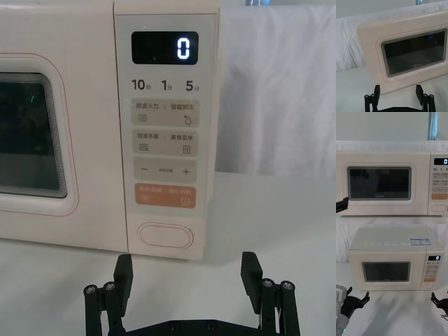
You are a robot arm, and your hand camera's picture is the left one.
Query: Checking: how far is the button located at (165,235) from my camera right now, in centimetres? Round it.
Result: 28 centimetres
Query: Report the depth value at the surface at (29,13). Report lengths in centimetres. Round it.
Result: 22 centimetres
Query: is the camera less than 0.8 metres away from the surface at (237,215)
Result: yes
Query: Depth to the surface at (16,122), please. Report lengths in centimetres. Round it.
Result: 27 centimetres
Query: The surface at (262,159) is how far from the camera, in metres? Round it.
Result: 0.60 metres
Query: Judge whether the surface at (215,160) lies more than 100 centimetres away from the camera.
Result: no
